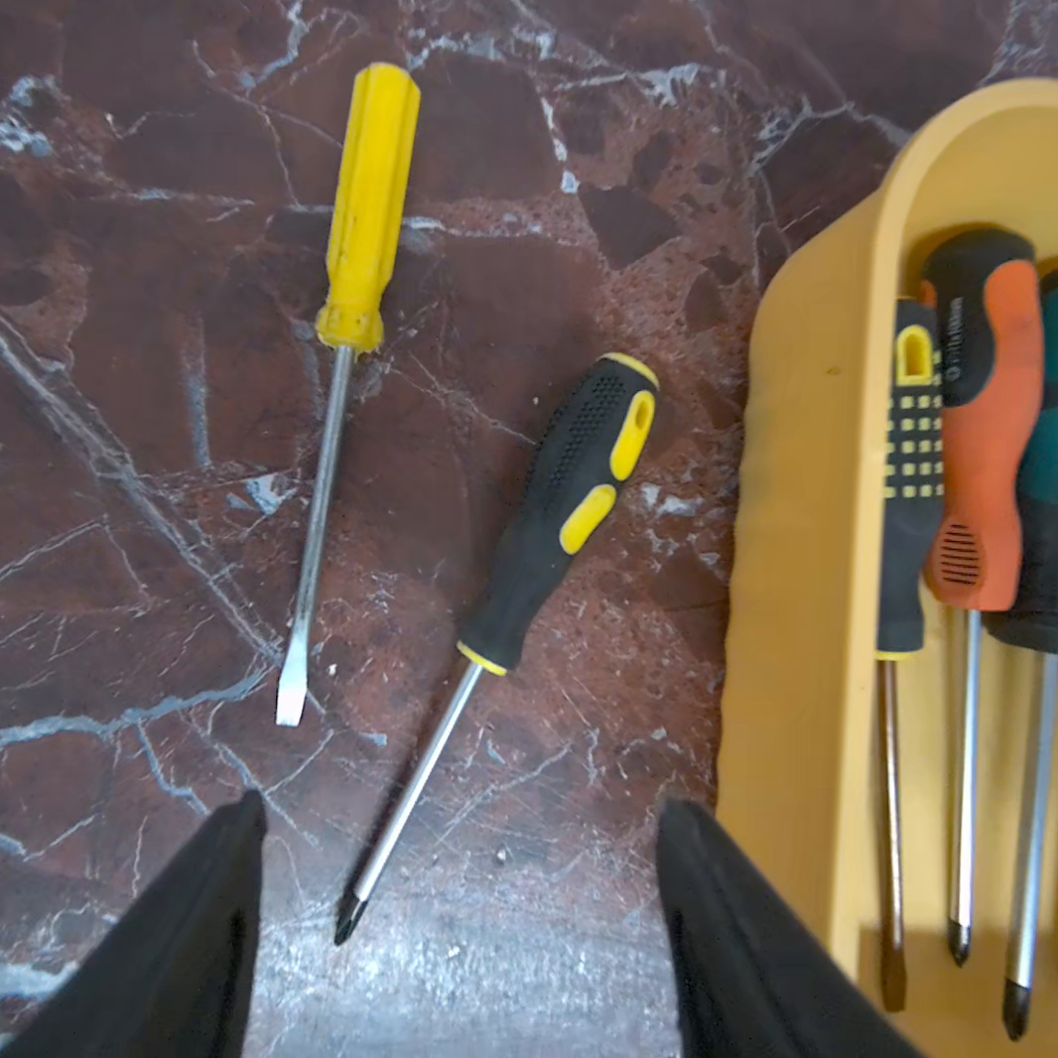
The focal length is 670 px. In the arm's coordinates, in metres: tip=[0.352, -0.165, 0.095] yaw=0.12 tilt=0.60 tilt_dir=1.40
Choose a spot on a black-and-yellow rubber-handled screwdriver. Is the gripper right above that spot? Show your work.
Black-and-yellow rubber-handled screwdriver: at (576, 476)
Going straight down, the gripper lands at: (394, 695)
Offset right in the picture ~ 0.043 m
Offset up in the picture ~ 0.053 m
Picture right, in the arm's axes = (cos(yaw), sin(yaw)) = (cos(0.12), sin(0.12)) = (0.993, 0.120)
Picture up, in the arm's axes = (-sin(yaw), cos(yaw)) = (-0.120, 0.993)
Move = offset right * picture right + offset up * picture up = 0.043 * (0.993, 0.120) + 0.053 * (-0.120, 0.993) = (0.036, 0.058) m
Goal = tip + move = (0.352, -0.165) + (0.036, 0.058) = (0.388, -0.107) m
Distance to move = sqrt(0.036**2 + 0.058**2) = 0.068 m
Lined up (within 0.02 m)? 0.068 >= 0.02, so no
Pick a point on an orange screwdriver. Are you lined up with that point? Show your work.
Orange screwdriver: at (980, 274)
Going straight down, the gripper lands at: (394, 695)
Offset right in the picture ~ 0.160 m
Offset up in the picture ~ 0.107 m
Picture right, in the arm's axes = (cos(yaw), sin(yaw)) = (cos(0.12), sin(0.12)) = (0.993, 0.120)
Picture up, in the arm's axes = (-sin(yaw), cos(yaw)) = (-0.120, 0.993)
Move = offset right * picture right + offset up * picture up = 0.160 * (0.993, 0.120) + 0.107 * (-0.120, 0.993) = (0.146, 0.125) m
Goal = tip + move = (0.352, -0.165) + (0.146, 0.125) = (0.498, -0.040) m
Distance to move = sqrt(0.146**2 + 0.125**2) = 0.192 m
Lined up (within 0.02 m)? 0.192 >= 0.02, so no
